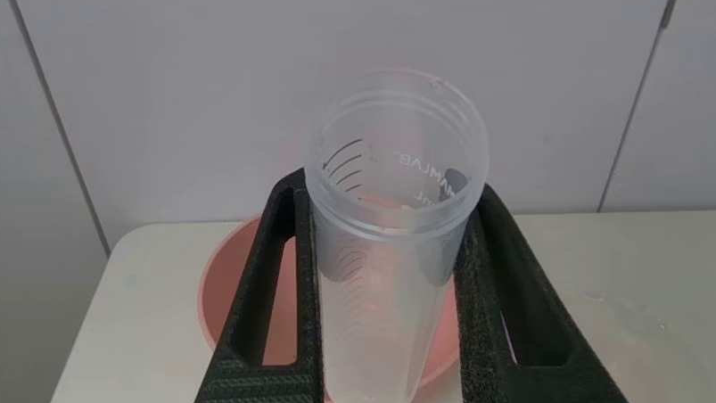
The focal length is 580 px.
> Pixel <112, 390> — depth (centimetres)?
34.7 cm.
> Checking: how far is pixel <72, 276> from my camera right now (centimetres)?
48.4 cm.
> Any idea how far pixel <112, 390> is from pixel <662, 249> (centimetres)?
39.4 cm.
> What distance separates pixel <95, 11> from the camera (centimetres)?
33.8 cm.
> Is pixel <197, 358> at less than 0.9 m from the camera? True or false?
True.
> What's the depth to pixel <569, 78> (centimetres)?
39.4 cm.
